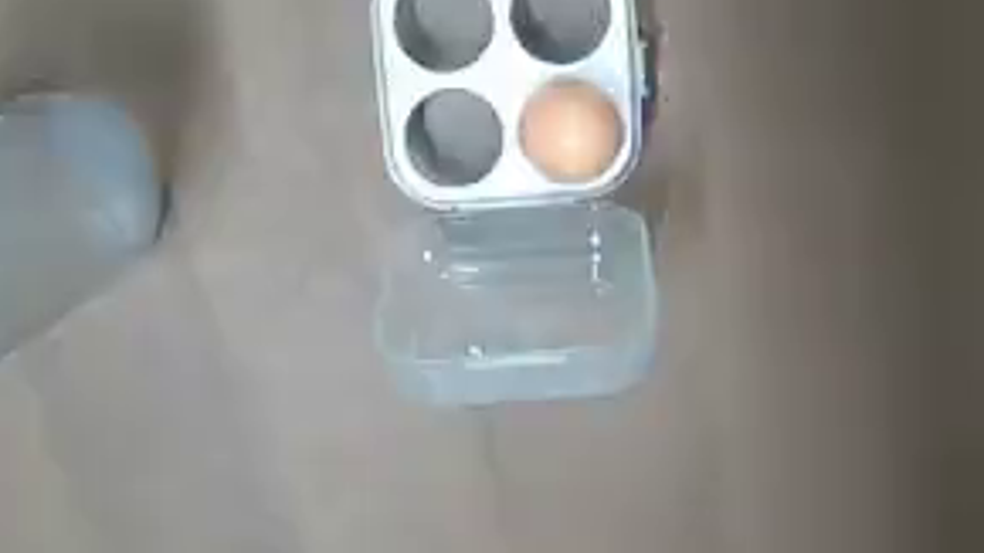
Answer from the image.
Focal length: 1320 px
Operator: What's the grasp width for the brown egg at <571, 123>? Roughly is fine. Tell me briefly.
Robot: The brown egg at <571, 123> measures 4 cm across.
